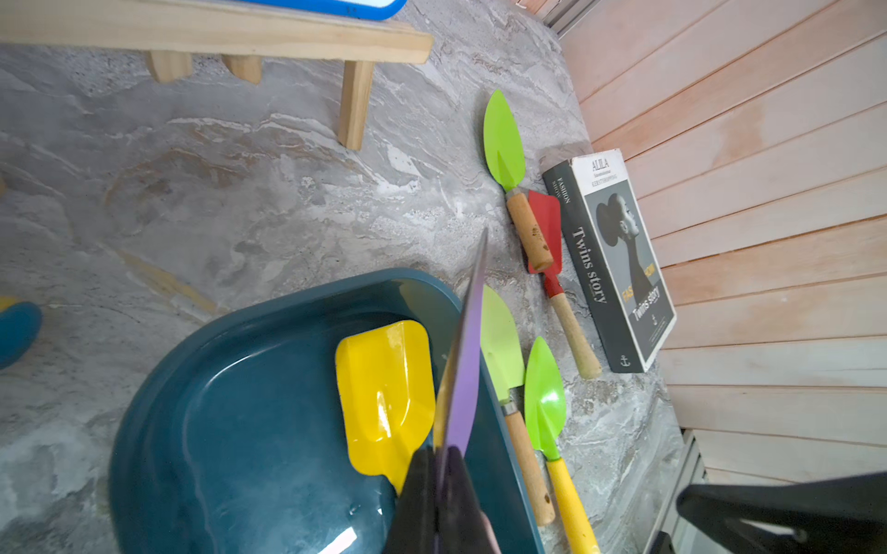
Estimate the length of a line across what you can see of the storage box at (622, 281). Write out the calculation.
Real size ≈ 27.0 cm
Endpoints: (579, 157), (651, 363)
Apparent size = √((651 − 579)² + (363 − 157)²) = 218 px
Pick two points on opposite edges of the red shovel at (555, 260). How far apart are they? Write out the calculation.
Real size ≈ 20.1 cm
Endpoints: (538, 193), (586, 378)
Apparent size = √((586 − 538)² + (378 − 193)²) = 191 px
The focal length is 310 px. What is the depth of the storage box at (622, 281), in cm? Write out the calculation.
Distance from the camera = focal length × real size / apparent size = 310 × 27.0 / 218 = 38.4 cm
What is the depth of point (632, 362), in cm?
40.1
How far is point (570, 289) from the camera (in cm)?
40.3
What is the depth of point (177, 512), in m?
0.14
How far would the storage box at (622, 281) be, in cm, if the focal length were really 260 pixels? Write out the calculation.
Distance from the camera = focal length × real size / apparent size = 260 × 27.0 / 218 = 32.2 cm
